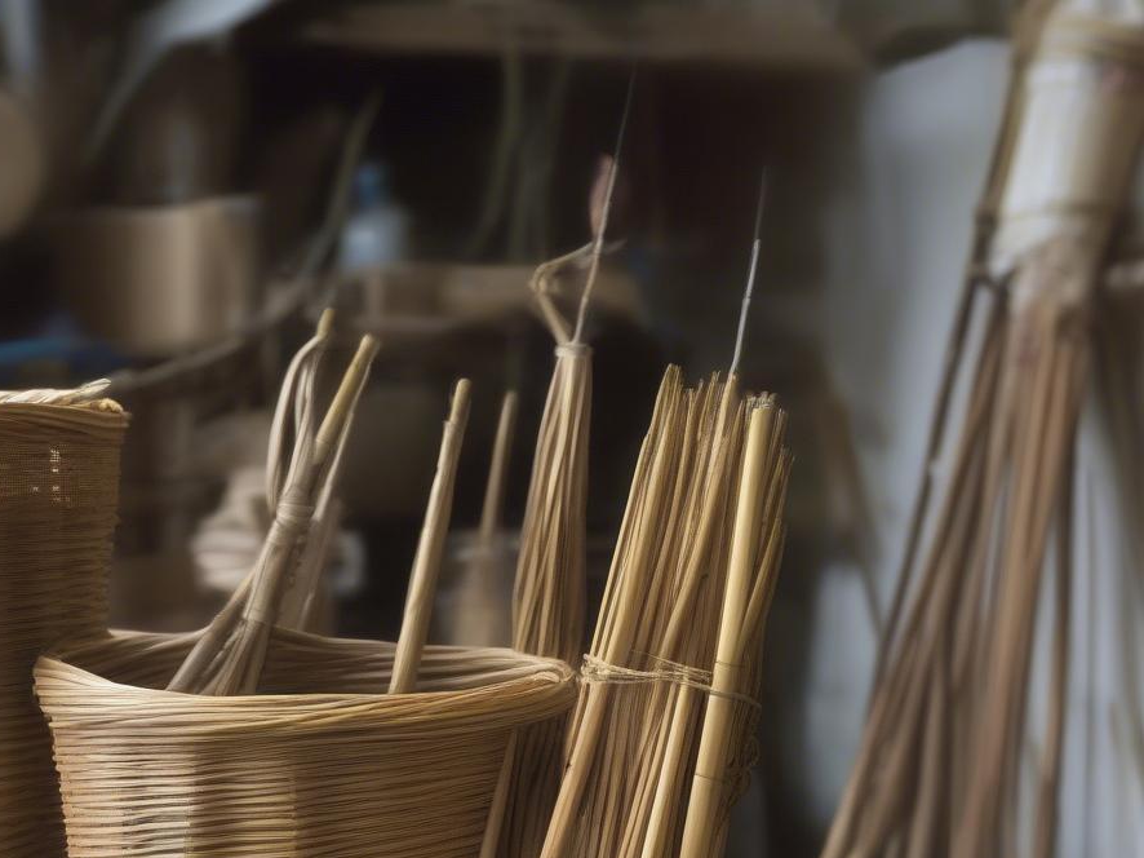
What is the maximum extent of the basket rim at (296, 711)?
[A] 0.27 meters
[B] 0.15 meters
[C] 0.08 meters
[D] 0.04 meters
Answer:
[A]
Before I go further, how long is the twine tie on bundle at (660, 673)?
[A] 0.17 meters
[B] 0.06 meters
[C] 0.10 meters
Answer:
[C]
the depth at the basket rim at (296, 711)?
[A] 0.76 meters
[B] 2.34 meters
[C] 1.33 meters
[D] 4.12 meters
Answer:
[C]
